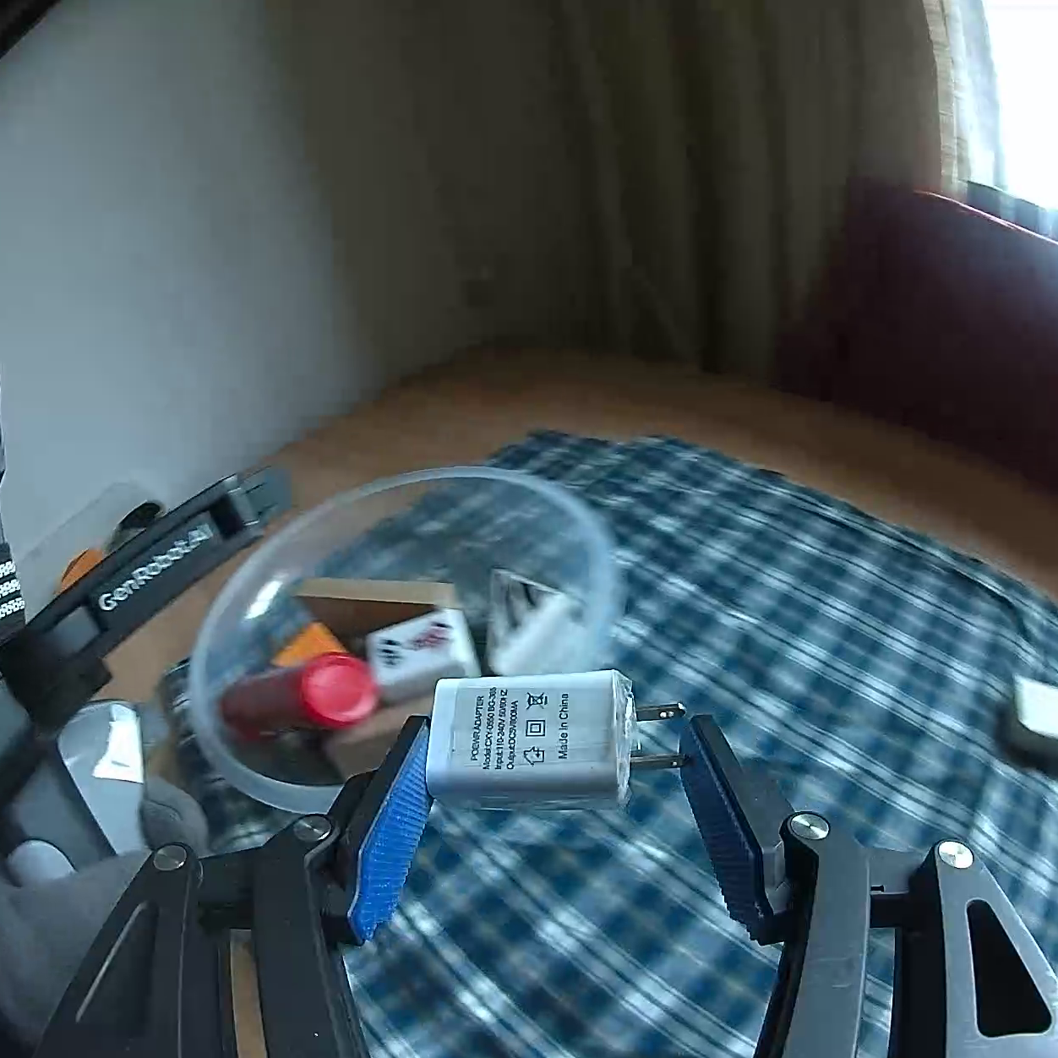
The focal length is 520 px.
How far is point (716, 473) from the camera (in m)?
0.345
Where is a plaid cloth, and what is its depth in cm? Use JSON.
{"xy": [554, 951], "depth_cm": 14.5}
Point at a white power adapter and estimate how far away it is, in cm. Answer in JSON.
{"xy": [526, 741], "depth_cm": 10.6}
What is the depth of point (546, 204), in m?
0.592
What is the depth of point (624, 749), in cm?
10.4
